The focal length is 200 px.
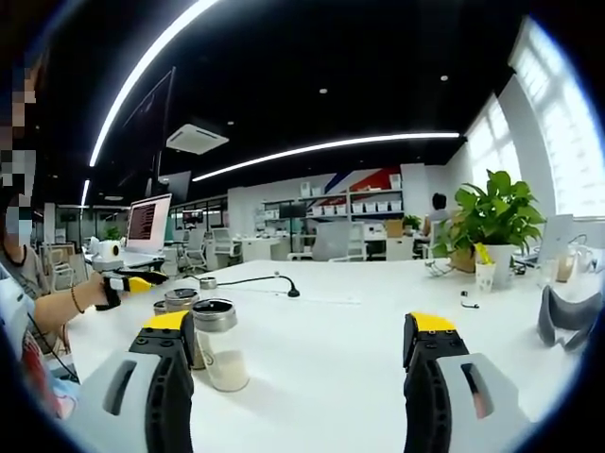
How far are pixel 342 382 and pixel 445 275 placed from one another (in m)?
0.65

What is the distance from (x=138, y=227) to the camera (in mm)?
678

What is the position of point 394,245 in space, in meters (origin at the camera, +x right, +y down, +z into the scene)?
(1.314, 0.279, 2.574)

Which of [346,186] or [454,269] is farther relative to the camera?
[346,186]

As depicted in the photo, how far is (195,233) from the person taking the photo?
9.875ft

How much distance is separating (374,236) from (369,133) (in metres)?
2.01

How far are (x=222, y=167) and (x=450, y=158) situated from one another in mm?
5882

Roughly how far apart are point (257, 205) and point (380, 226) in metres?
3.43

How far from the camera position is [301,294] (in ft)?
1.95

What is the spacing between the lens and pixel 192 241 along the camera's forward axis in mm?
2964

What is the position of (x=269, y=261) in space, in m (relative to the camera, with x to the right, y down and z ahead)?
(-0.195, 0.228, 1.242)

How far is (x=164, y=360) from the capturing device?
5.1cm

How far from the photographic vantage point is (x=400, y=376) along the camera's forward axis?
18.8 centimetres

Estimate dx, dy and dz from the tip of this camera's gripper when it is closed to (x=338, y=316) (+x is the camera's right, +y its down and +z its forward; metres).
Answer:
(0.076, 0.154, 0.293)

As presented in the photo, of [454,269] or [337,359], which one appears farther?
[454,269]

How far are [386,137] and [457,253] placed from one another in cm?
310.5

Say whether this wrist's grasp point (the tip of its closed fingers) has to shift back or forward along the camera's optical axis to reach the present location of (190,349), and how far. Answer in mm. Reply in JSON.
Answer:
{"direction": "back", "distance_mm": 49}

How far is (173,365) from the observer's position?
2.02 inches

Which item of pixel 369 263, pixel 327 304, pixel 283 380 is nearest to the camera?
pixel 283 380

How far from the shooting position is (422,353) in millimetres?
60

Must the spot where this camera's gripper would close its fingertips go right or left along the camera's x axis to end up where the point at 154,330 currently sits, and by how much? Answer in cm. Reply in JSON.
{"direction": "left", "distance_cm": 8.5}

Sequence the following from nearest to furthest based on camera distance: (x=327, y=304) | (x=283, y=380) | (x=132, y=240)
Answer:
1. (x=283, y=380)
2. (x=327, y=304)
3. (x=132, y=240)

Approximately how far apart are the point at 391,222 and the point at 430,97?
203.9 centimetres

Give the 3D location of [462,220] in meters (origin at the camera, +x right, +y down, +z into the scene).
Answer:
(0.547, -0.019, 0.512)

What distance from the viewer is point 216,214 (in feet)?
17.04

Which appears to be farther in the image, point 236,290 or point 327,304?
point 236,290

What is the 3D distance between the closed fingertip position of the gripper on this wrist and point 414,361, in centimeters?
7.6
